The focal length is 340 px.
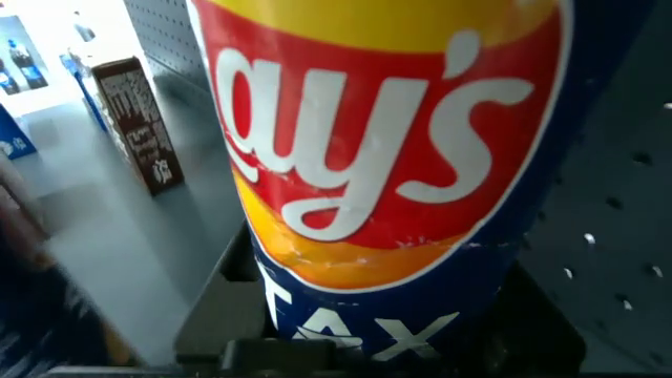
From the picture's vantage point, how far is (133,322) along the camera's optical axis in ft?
0.931

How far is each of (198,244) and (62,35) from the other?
1.888 feet

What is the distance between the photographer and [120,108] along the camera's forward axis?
0.314 m

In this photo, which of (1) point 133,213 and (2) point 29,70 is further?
(2) point 29,70

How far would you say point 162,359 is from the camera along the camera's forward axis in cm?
25.8

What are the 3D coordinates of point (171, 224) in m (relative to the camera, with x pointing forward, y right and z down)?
(0.373, -0.179, 0.039)

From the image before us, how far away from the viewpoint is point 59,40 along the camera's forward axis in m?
0.633

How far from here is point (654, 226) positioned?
0.564 feet

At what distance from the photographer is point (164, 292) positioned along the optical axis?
1.004 feet

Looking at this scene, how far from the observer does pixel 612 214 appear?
0.593 ft

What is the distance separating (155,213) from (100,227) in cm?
5.9

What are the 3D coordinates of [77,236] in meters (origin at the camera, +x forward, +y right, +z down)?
(0.364, -0.277, 0.051)

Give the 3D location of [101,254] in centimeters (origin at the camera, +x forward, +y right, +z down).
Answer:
(34.5, -23.7, 6.7)

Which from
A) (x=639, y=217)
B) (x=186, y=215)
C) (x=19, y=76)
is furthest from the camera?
(x=19, y=76)

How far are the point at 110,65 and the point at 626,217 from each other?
383mm

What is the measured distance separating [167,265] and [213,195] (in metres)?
0.100

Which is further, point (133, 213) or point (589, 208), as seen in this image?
point (133, 213)

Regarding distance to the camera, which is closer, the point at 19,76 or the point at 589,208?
the point at 589,208

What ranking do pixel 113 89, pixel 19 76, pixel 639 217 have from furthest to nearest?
1. pixel 19 76
2. pixel 113 89
3. pixel 639 217

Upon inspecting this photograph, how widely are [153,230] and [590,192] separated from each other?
381 mm

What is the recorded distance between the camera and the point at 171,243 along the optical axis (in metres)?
0.353

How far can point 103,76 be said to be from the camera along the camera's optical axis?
0.292 metres

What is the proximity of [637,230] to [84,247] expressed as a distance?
1.488 feet
